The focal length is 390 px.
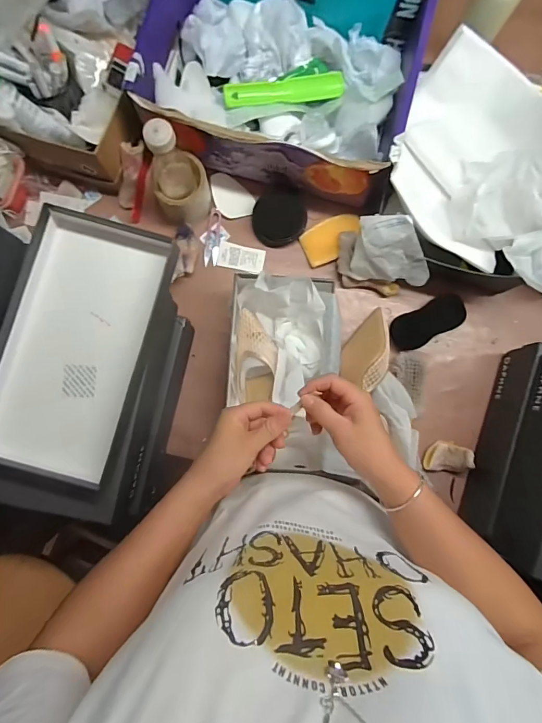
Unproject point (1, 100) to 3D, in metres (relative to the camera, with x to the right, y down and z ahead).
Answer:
(-0.393, -0.380, 0.573)

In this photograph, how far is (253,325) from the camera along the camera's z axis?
62.1 cm

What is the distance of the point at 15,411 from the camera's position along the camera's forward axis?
1.545 ft

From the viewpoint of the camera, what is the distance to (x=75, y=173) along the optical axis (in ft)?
2.241

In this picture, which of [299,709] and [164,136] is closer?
[299,709]

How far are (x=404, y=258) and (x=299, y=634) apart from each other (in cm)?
52.2

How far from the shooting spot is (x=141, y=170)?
669 millimetres

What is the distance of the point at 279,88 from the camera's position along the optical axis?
24.81 inches

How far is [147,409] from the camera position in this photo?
1.769 feet

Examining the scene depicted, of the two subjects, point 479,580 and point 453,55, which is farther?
point 453,55

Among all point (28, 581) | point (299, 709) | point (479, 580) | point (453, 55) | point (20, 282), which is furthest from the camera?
point (28, 581)

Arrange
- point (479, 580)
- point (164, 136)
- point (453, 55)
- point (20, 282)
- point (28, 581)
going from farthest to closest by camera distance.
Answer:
point (28, 581) > point (453, 55) > point (164, 136) > point (20, 282) > point (479, 580)

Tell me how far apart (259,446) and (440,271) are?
17.88 inches

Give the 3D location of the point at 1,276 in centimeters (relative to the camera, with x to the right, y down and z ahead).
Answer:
(-32.7, -10.3, 47.6)

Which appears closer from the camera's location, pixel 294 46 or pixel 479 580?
pixel 479 580

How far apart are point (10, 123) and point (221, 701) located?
29.94 inches

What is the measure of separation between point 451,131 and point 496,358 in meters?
0.394

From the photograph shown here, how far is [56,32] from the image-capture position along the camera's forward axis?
61.0 centimetres

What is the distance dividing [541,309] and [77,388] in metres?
0.750

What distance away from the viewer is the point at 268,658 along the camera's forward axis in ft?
0.742

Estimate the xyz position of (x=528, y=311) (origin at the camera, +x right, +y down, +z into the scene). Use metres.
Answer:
(0.449, -0.088, 0.685)

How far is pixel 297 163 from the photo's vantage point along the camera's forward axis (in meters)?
0.597

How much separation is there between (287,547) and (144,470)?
32.2 centimetres
